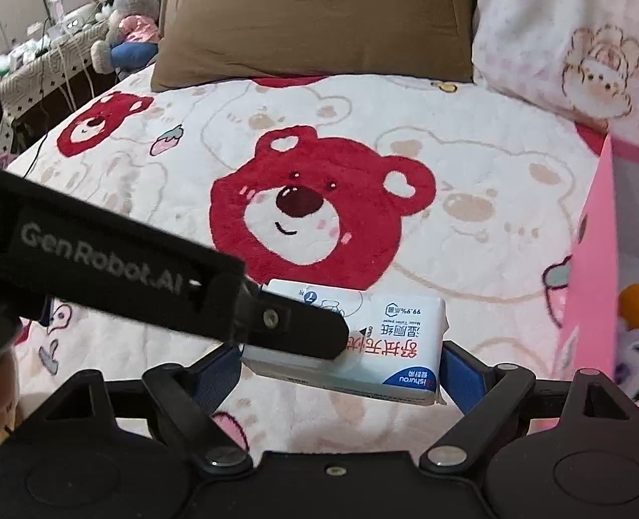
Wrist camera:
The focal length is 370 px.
<question>Which would the camera see as farther away: the pink box at (589, 277) or the bed at (438, 227)? Return JSON.</question>
<answer>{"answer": "bed"}</answer>
<question>distance from camera to the point at (390, 85)? Report lengths in cm. Return JSON.</question>
<answer>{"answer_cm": 47.4}</answer>
<question>Depth of the point at (483, 37) from the viewer? Report lengths in cm. Return JSON.</question>
<answer>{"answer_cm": 40.0}</answer>
<question>What's the as-the-crow-flies distance from the bed at (438, 227) to the pink box at (589, 277)? Report lengths in cm. Return JSON.</question>
<answer>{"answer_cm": 15.4}</answer>
